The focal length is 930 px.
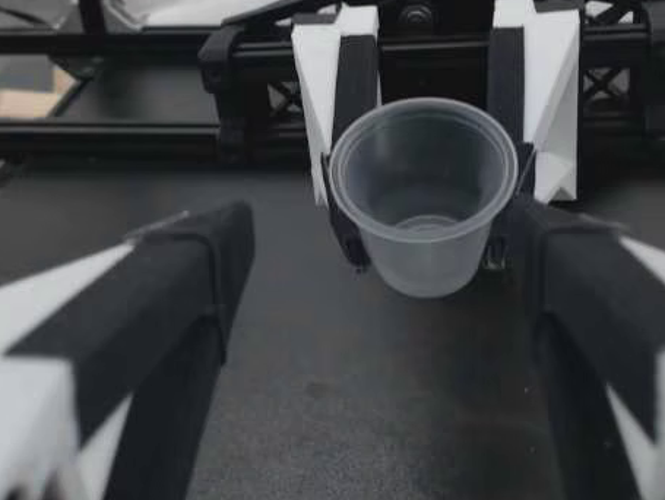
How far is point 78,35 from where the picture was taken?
778 millimetres

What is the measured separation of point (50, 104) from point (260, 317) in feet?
1.136

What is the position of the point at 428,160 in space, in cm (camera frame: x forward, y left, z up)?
(22.8, -2.4, 2.2)

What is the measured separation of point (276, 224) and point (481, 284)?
136 mm

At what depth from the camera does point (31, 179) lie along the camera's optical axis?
2.080ft

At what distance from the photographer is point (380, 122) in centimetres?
21.9

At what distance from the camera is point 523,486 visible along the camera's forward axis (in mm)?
385

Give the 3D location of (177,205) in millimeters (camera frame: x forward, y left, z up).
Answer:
(593, 98, 28)

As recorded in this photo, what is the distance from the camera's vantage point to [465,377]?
0.442 m

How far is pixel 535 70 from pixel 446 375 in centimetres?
22.2

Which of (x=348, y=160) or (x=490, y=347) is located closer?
(x=348, y=160)

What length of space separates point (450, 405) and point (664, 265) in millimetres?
344

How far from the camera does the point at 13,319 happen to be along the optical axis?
0.262 feet

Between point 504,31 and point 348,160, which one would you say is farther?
point 504,31

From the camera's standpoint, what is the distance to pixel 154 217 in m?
0.582

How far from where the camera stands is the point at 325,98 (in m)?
0.274

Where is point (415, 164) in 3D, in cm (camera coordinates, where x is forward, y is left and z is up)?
(22.9, -2.1, 2.1)

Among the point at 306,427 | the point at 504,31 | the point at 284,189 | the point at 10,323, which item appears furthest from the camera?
the point at 284,189

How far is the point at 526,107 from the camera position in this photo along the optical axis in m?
0.244

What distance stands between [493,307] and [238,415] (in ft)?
0.476

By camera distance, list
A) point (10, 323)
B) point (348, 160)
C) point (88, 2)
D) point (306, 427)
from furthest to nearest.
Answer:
point (88, 2) > point (306, 427) > point (348, 160) > point (10, 323)

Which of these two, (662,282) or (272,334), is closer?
(662,282)

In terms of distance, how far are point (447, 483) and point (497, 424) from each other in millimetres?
41
